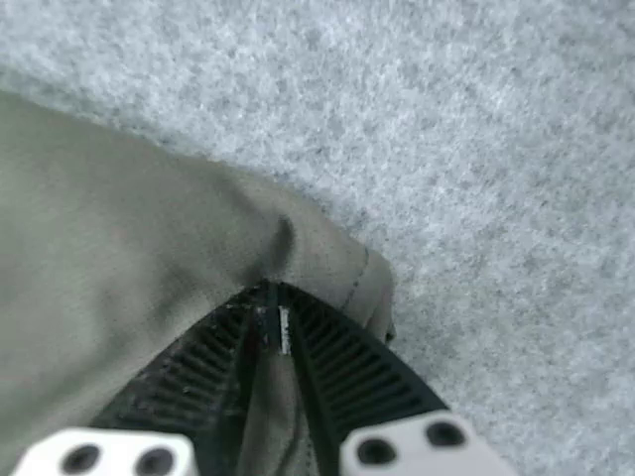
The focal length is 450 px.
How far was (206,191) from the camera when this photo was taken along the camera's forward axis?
10.6 centimetres

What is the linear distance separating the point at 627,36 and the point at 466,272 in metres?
0.068

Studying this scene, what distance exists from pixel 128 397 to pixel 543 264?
105 mm

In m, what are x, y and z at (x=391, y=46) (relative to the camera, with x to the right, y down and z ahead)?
(0.018, -0.043, 0.104)

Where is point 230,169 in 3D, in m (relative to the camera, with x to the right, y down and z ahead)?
(-0.019, -0.015, 0.107)

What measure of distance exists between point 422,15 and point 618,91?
0.052 metres

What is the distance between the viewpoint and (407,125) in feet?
0.356

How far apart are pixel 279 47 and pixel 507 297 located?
0.287ft

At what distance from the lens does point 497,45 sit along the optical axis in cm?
10.5

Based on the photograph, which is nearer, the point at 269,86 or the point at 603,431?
the point at 269,86

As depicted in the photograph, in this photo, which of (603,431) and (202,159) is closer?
(202,159)

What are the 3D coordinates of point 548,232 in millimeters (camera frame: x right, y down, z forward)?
(62, 0, 118)

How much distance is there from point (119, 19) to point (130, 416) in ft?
0.266

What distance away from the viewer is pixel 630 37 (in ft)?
0.349

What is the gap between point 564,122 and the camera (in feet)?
0.363

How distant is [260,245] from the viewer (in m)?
0.112

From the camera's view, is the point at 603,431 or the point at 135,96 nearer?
the point at 135,96

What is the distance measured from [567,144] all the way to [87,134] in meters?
0.113

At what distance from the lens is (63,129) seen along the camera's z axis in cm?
9.8

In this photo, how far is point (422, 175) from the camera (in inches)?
4.40

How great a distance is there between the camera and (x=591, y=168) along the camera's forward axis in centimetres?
11.4
